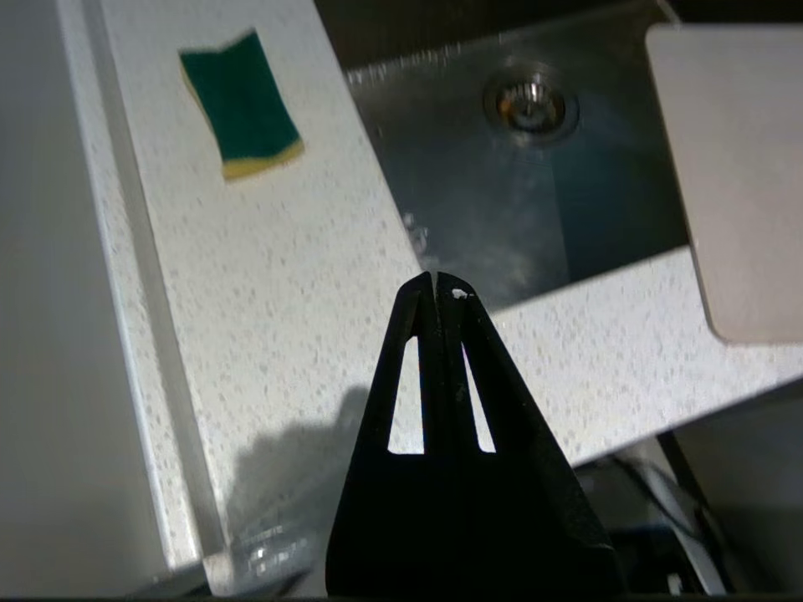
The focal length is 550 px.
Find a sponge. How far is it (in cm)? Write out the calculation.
Position in the image: (242, 104)
Endpoints: (205, 116), (278, 88)
Apparent size = √((278 − 205)² + (116 − 88)²) = 78 px
Physical size ≈ 5.1 cm
Distance = focal length × physical size ÷ apparent size = 550 × 5.1 ÷ 78 = 36.0 cm
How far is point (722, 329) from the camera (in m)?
0.335
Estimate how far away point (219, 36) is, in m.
0.403
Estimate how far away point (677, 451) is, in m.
1.020
